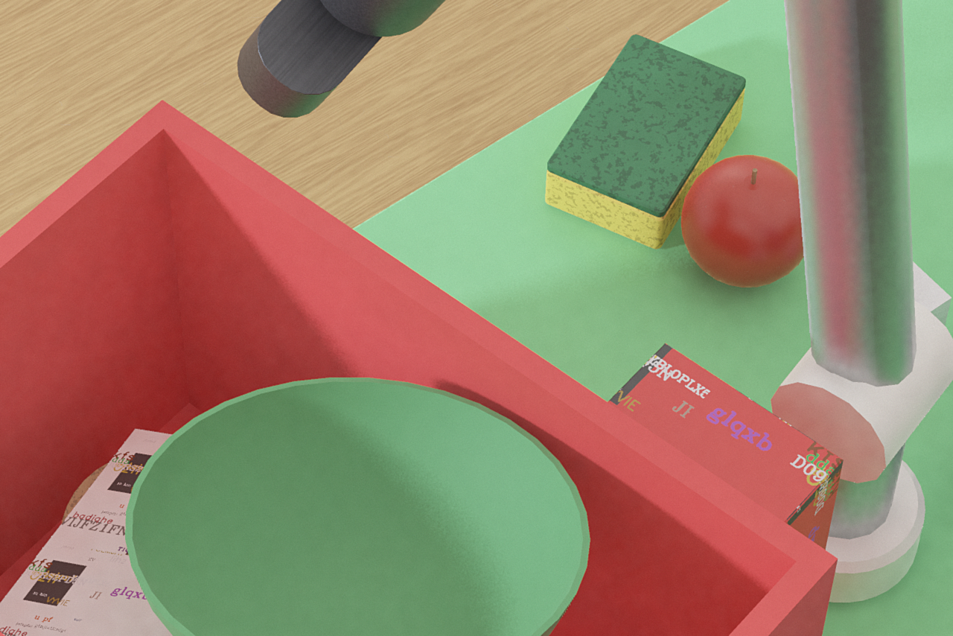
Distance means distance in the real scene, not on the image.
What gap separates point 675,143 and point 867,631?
0.292 metres

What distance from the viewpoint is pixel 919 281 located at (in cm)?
163.8

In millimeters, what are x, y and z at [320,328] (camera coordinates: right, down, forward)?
(-72, 5, 1468)

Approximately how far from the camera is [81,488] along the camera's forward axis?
1517 mm

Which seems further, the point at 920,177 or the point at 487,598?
the point at 920,177

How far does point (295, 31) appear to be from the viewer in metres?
1.446

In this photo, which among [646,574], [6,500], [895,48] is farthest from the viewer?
[6,500]

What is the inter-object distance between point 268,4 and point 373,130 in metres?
0.160

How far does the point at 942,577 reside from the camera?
157.0cm

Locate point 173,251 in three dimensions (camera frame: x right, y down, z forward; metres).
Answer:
(-0.144, -0.032, 1.518)

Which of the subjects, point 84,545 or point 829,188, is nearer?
point 829,188

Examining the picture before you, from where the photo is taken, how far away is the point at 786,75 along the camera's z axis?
69.35 inches

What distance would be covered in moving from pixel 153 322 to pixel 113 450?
0.259 ft

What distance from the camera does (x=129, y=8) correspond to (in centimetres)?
260.5

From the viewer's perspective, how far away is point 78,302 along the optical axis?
4.824 ft

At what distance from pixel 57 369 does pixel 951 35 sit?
0.575 m

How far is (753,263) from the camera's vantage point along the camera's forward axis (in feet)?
5.359
